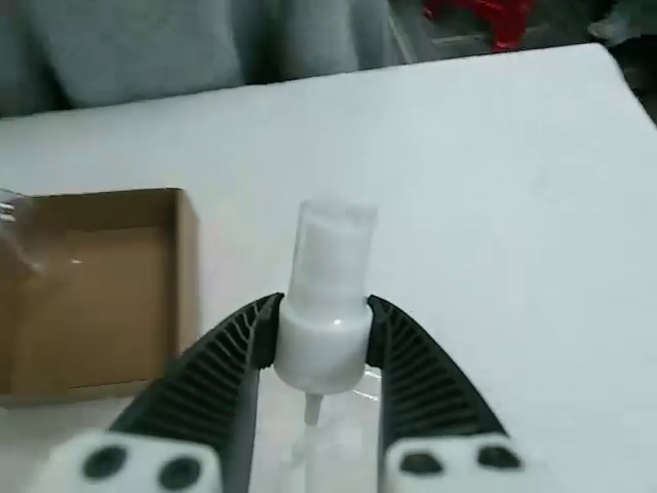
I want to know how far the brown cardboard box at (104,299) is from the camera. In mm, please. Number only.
389
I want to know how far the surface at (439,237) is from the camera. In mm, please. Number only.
445
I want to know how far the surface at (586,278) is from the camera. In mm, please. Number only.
433
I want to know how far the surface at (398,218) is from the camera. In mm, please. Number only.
451
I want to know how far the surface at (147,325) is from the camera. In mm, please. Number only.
381
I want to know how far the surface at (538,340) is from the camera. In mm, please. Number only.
400
